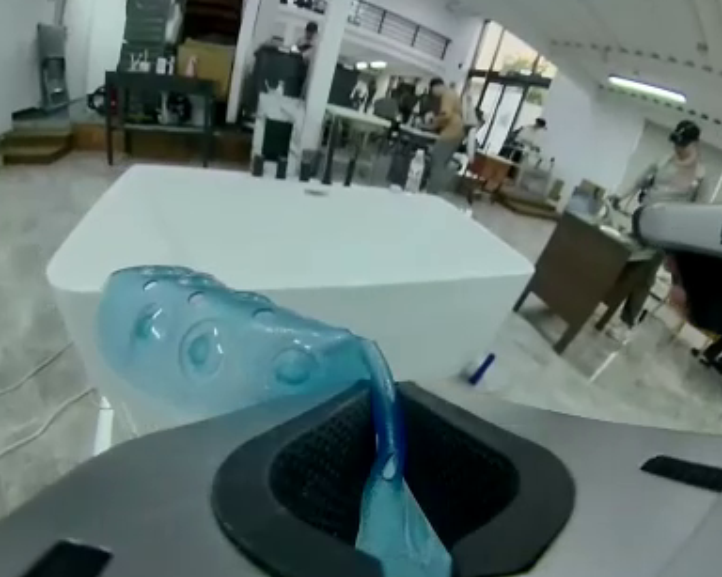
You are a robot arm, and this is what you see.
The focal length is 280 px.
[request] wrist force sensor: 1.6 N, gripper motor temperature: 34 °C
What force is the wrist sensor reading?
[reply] The wrist force sensor reads 1.6 N.
[request] Checking: how far is the surface at <576, 220> from the surface at <352, 106>, in centimeters? Spell it out.
[reply] Two hundred seventy-nine centimetres
[request] What is the distance between the surface at <136, 185> and the bathtub at <314, 243>, measured point to point, in centimeters? Spell it out.
[reply] Sixty-six centimetres
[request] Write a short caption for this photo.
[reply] A translucent blue item hangs from a gripper in front of a white tub in a busy workspace.
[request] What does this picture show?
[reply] It shows a wide-angle view from a gripper with a see-through blue, bumpy piece near a white tub, with people working at tables in a large bright room behind.
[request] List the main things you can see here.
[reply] There is a translucent blue item, a grey and black gripper, a white tub, several tables, a few people, a white pillar and a light-coloured floor.
[request] What depth would a depth sensor at the camera report for the surface at <136, 185>, in centimeters? Spell it out.
[reply] Seventy-eight centimetres
